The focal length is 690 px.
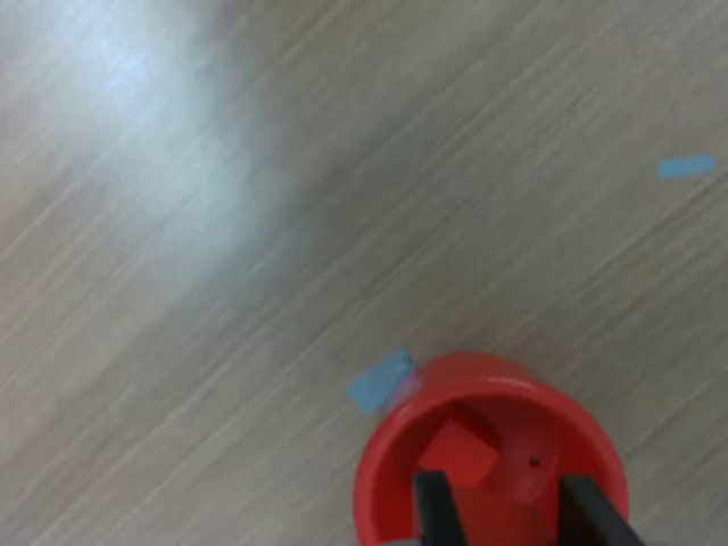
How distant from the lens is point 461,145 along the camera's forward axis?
11.88 inches

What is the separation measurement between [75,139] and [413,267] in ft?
0.527

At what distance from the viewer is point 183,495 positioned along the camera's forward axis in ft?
1.083

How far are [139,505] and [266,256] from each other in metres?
0.134

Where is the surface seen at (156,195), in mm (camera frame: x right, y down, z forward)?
(-92, -36, 312)

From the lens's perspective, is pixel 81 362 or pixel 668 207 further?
pixel 81 362

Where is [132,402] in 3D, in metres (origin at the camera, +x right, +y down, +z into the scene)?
(-0.107, 0.059, 0.326)

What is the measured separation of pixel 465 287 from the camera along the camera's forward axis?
31.0 centimetres

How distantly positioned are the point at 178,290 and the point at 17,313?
7.6 centimetres

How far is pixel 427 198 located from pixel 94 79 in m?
0.155

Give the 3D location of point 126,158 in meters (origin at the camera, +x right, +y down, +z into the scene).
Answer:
(-0.105, -0.052, 0.311)

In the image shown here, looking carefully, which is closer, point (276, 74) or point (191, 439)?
point (276, 74)

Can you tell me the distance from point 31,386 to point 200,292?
0.303 ft

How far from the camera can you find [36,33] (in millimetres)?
306

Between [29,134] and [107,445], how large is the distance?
146 millimetres

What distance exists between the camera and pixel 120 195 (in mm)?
313

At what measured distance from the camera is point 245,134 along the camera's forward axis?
0.307m

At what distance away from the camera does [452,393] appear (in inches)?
9.46

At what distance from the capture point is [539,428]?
30.8 centimetres

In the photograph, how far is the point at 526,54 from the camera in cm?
29.6
